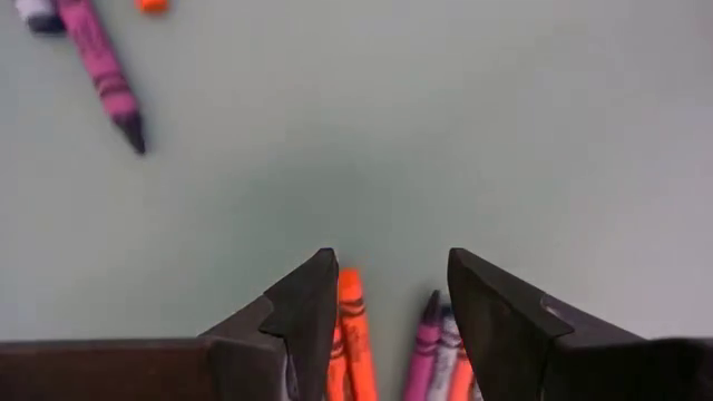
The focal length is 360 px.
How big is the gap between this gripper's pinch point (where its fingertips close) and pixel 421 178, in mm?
61

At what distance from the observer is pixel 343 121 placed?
152 mm

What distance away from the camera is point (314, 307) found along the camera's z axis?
7.6cm

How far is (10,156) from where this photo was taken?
12.8 cm

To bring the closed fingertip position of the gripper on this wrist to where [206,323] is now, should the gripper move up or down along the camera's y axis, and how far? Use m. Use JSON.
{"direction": "down", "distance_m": 0.029}

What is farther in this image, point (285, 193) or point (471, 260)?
point (285, 193)

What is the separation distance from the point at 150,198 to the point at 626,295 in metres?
0.229

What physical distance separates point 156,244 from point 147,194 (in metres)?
0.020

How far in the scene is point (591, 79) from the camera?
174mm

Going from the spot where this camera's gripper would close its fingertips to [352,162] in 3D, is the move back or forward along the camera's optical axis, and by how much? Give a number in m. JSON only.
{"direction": "forward", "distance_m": 0.044}

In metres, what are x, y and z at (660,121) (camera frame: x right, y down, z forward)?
(0.154, -0.042, 0.183)

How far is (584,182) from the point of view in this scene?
0.578 feet

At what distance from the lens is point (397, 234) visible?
159 millimetres

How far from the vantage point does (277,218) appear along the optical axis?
148 mm

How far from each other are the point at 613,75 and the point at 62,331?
0.265m

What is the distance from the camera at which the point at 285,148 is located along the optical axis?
0.484ft

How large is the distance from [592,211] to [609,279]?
37mm

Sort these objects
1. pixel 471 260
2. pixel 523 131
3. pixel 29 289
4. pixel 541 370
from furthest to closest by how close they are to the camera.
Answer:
pixel 523 131 > pixel 29 289 > pixel 471 260 > pixel 541 370

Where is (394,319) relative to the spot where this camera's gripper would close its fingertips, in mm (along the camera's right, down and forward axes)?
(6, 32, 51)

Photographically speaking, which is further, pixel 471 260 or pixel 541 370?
pixel 471 260

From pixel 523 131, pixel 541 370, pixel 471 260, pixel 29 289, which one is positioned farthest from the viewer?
pixel 523 131

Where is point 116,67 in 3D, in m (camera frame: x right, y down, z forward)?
(-0.090, -0.050, 0.131)

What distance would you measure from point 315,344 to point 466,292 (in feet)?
0.129

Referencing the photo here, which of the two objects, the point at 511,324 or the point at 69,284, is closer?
the point at 511,324

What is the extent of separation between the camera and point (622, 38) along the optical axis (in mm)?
176

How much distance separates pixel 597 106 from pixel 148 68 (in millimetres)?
201

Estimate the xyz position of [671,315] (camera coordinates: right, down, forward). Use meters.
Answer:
(0.167, 0.060, 0.191)
